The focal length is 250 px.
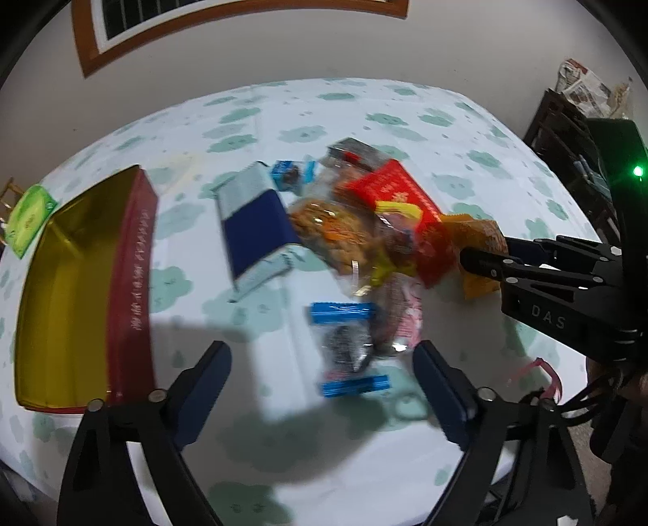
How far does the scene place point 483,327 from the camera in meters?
0.167

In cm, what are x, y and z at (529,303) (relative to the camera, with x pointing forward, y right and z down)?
(8.2, 9.2, 1.3)

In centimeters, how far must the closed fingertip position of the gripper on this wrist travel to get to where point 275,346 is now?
4.4

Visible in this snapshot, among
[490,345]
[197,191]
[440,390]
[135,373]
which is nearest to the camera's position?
[440,390]

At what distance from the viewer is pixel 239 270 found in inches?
6.71

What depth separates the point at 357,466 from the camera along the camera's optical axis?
0.120m

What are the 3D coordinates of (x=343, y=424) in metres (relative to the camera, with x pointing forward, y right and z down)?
(0.134, 0.012, 0.092)

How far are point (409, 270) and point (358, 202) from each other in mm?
72

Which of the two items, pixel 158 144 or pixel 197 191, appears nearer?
pixel 197 191

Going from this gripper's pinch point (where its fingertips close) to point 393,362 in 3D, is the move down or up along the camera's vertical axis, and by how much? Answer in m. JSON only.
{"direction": "down", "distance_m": 0.024}

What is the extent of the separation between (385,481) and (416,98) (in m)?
0.600

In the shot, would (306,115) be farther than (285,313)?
Yes

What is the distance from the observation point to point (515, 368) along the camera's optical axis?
14.8cm

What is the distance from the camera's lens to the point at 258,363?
15.3cm

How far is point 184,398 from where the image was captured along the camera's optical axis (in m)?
0.066

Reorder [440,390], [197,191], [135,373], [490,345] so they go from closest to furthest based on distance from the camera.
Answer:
[440,390], [135,373], [490,345], [197,191]

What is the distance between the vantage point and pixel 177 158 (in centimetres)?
26.9

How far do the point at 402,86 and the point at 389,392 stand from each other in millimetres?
614

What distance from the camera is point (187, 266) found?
187 millimetres

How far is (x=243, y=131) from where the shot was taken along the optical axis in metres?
0.297

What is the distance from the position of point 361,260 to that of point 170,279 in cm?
15.6

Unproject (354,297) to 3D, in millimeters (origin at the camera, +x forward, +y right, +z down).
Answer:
(178, 22, 16)

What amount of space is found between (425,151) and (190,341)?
339mm

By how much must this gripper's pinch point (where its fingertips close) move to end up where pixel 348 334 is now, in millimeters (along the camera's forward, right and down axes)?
(17, 16, 1)

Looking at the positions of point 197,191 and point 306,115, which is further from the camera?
point 306,115

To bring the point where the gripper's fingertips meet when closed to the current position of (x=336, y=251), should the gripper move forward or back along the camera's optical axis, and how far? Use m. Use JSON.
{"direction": "forward", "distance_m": 0.049}

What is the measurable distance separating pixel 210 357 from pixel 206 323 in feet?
0.280
